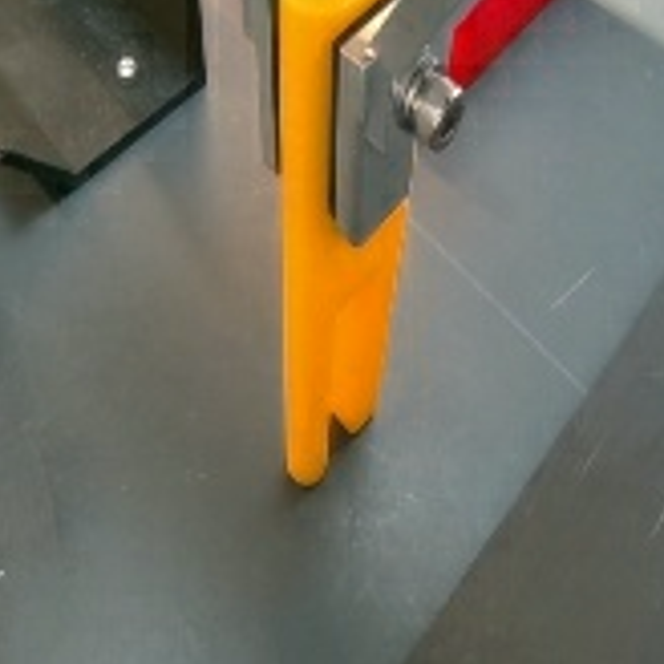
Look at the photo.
Guess how far pixel (x=135, y=475) is from the lens. In centimetres, please. -> about 23.2cm
Let me know the depth of pixel (x=269, y=431). In centimetres, please. -> about 24.3cm
How far does the camera sit from pixel (x=321, y=471) (centimetres)? -> about 23.4cm
So how far is pixel (x=26, y=406) from pixel (x=135, y=475) (centimetres)? -> about 4.9cm
How much is the distance from pixel (x=617, y=265) to pixel (x=321, y=471) (centimetres)? -> about 15.5cm
